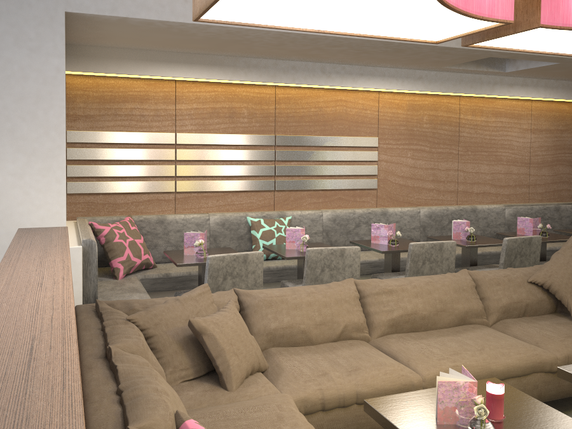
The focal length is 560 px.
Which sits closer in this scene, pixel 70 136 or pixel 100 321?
pixel 100 321

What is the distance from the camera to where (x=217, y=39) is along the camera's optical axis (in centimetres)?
390

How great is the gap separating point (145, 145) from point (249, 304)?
2.25 meters

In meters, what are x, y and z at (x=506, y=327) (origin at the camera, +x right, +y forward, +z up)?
(1.27, 3.31, -0.65)

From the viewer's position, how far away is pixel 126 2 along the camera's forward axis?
10.7 ft

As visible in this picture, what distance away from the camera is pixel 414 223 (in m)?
5.50

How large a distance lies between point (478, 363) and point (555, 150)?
14.3ft

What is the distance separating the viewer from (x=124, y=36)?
12.6 ft

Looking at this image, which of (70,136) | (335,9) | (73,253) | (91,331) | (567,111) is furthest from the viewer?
(567,111)

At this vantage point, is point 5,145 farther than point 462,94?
No

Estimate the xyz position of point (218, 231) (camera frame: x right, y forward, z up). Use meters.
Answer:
(-0.57, 4.77, -0.14)

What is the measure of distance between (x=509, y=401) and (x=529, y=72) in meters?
4.08

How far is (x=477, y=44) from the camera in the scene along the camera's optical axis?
8.60ft

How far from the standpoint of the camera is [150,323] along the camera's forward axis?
2.47 meters

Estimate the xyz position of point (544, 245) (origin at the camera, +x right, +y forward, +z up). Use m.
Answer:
(2.31, 5.09, -0.27)

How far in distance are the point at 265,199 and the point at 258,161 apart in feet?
1.17

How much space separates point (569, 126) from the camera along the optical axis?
6364 millimetres

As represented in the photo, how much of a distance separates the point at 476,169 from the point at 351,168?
4.90 feet

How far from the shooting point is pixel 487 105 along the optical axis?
5904 mm

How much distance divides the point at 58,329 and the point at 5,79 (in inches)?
92.7

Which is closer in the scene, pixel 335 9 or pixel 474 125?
pixel 335 9

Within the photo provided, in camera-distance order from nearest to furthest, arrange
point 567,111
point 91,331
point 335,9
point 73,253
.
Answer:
point 335,9, point 91,331, point 73,253, point 567,111

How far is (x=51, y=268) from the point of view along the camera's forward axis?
182 centimetres
